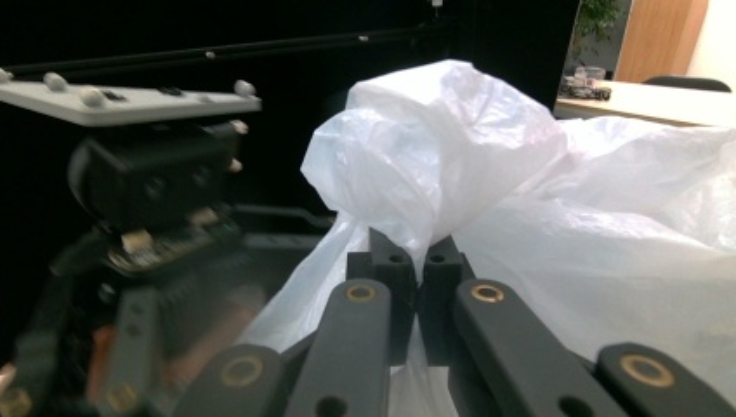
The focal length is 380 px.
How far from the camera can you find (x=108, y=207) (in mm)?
136

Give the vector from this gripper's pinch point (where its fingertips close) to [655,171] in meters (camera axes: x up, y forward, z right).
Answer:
(0.022, 0.021, 0.094)

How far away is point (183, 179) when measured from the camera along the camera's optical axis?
151 millimetres

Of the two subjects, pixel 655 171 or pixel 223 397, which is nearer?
pixel 223 397

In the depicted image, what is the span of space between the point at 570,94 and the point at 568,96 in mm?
34

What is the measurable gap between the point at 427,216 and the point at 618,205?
0.263 feet

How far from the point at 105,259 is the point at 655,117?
1755 mm

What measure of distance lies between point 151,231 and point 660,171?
0.623 feet

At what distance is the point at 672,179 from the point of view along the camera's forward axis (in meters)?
0.133

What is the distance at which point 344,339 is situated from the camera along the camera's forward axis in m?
0.059

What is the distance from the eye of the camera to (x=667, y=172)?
0.134 metres

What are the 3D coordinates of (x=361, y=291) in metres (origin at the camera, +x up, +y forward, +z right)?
(-0.016, 0.073, -0.001)

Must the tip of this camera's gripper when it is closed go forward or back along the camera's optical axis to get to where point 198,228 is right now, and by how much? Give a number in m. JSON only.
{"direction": "forward", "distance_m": 0.046}

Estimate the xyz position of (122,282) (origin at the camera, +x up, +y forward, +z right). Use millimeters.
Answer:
(-26, 133, -87)

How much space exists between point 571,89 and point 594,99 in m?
0.148

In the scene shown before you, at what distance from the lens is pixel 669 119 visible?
1357 mm

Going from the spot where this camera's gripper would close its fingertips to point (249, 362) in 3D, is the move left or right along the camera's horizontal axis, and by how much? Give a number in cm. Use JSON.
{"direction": "left", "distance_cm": 2.6}

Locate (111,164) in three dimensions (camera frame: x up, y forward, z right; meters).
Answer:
(0.016, 0.132, -0.090)

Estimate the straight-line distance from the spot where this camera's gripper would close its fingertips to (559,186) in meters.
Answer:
0.060

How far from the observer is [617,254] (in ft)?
0.368

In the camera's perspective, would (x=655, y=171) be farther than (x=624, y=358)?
Yes

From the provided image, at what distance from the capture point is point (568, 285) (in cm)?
11.5

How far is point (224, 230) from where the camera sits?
0.162m

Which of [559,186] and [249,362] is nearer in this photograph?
[249,362]
